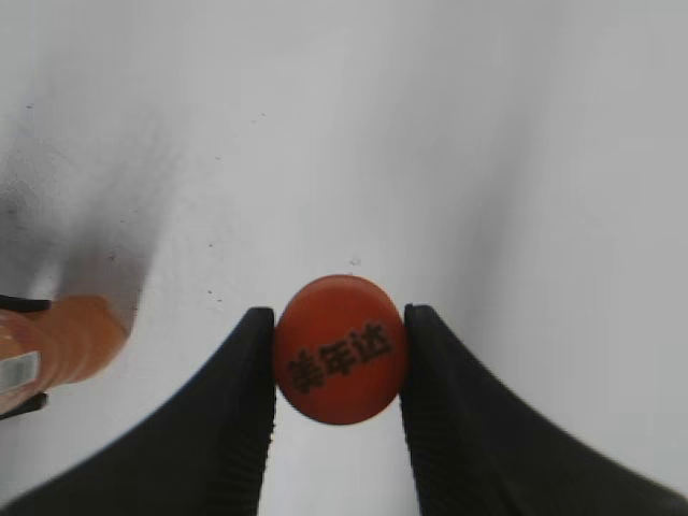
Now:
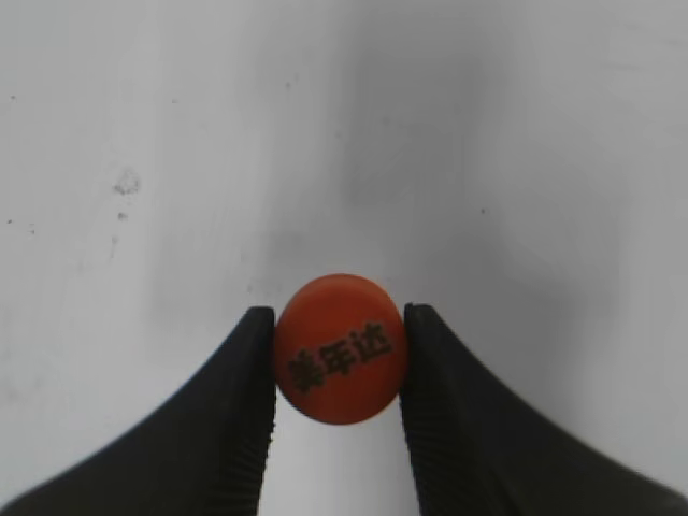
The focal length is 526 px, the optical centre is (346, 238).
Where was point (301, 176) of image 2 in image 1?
[427, 271]
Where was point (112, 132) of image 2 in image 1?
[357, 240]
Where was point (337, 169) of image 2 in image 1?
[442, 271]
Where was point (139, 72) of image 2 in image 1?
[372, 219]
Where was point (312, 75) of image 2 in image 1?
[438, 233]
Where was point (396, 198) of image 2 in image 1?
[463, 286]
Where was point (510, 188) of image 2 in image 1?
[509, 291]
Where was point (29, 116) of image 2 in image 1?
[326, 229]
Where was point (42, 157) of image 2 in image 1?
[328, 245]
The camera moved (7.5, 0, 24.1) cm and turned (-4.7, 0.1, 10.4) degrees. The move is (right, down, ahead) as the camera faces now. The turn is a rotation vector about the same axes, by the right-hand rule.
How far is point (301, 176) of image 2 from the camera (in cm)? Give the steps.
Match in image 1: (427, 271)
Lens distortion: small
Corrected for the turn = (427, 271) rotated by (4.7, -0.1, -10.4) degrees = (427, 213)
Disparity in x = 427 − 301 = 126 px
Pixels from centre = 427 − 346 = 81 px
Depth = (focal length × move right − pixels from centre × move ahead) ÷ disparity = (526 × 7.5 − 81 × 24.1) ÷ 126 = (3945 − 1952.1) ÷ 126 = 1992.9 ÷ 126 = 15.8 cm
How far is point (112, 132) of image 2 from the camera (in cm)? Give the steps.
Match in image 1: (357, 240)
Lens distortion: small
Corrected for the turn = (357, 240) rotated by (4.7, -0.1, -10.4) degrees = (352, 195)
Disparity in x = 352 − 112 = 240 px
Pixels from centre = 352 − 346 = 6 px
Depth = (focal length × move right − pixels from centre × move ahead) ÷ disparity = (526 × 7.5 − 6 × 24.1) ÷ 240 = (3945 − 144.6) ÷ 240 = 3800.4 ÷ 240 = 15.8 cm
